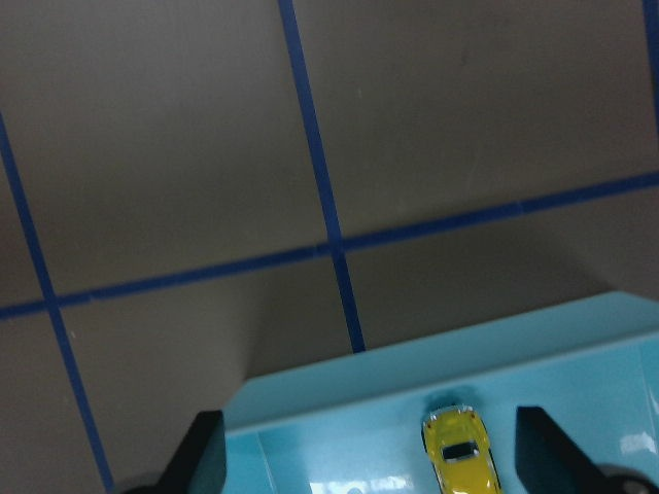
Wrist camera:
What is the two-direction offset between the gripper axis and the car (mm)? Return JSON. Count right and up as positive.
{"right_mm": 76, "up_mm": -95}

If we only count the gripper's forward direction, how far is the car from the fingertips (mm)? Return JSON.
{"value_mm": 174}

